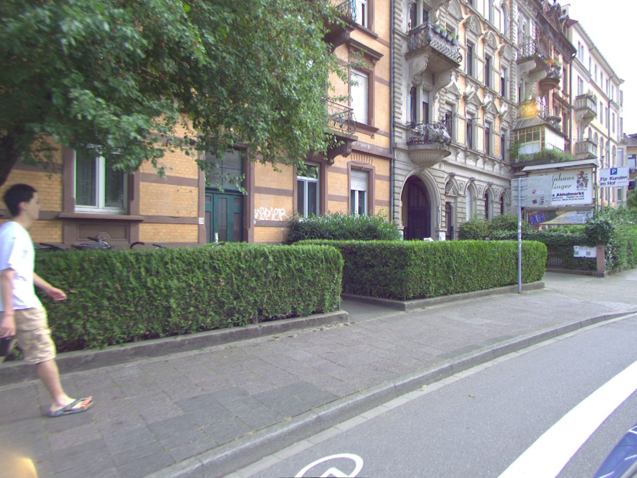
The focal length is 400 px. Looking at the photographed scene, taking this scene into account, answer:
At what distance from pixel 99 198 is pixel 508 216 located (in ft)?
64.6

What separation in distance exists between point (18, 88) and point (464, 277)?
27.0 ft

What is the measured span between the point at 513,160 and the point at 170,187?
845 inches

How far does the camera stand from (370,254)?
8.28 metres

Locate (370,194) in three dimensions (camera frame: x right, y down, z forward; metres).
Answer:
(1.99, -1.64, 15.21)

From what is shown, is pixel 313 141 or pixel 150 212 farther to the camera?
pixel 150 212

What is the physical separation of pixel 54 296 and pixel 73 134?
1.39m

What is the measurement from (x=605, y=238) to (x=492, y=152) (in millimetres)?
8300

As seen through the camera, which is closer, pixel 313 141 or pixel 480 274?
pixel 313 141

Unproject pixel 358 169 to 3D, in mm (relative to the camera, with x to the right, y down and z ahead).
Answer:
(1531, -2546, 14898)

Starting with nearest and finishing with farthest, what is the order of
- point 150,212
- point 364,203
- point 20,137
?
point 20,137 → point 150,212 → point 364,203

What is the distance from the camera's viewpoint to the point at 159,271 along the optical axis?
467 centimetres

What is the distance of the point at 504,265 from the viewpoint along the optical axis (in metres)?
9.95

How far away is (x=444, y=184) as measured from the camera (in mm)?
18491

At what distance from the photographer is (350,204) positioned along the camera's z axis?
14.3 metres

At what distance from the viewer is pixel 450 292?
8.55m

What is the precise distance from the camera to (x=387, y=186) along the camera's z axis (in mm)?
15894

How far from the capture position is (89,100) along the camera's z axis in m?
2.67

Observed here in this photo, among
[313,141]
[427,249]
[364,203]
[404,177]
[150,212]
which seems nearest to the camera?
[313,141]

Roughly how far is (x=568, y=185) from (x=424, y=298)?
1281 centimetres

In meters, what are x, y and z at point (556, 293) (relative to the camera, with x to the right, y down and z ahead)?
(6.30, 1.39, 10.37)

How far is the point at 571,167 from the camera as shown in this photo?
16665 mm

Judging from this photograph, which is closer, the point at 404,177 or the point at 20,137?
the point at 20,137
